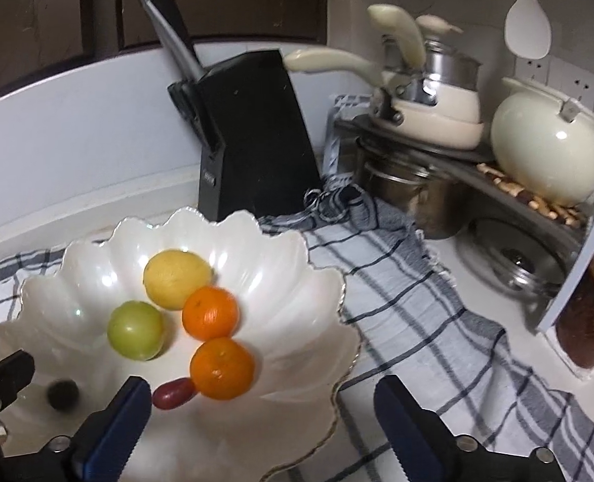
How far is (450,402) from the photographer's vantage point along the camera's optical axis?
0.697 feet

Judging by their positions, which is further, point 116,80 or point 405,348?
point 116,80

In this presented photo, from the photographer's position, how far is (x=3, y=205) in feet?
1.01

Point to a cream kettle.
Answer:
[544,147]

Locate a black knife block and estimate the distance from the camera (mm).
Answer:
(253, 142), 356 mm

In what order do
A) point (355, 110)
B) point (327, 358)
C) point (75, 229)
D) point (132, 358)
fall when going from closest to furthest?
point (327, 358) < point (132, 358) < point (75, 229) < point (355, 110)

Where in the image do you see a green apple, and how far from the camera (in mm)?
(135, 330), 209 mm

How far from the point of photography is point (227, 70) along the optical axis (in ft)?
0.98

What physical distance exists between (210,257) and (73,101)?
0.978 feet

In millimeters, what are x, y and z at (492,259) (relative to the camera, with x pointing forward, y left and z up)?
(320, -234, -12)

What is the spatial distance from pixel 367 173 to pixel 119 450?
0.43 meters

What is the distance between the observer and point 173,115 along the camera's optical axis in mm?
401

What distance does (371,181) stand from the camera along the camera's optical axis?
1.392 ft

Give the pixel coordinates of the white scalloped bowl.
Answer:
(309, 278)

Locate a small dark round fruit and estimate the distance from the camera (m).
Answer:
(63,395), 0.172 m

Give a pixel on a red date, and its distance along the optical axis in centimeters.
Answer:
[173,393], 18.5 centimeters

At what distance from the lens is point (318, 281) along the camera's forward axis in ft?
0.81

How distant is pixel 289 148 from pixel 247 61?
0.12 meters

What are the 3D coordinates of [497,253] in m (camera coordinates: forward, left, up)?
(0.319, -0.240, -0.004)

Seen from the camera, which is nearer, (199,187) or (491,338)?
(491,338)

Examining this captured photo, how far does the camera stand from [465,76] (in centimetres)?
33.2

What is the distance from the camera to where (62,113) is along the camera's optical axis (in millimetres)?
309

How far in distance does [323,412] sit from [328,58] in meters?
0.32
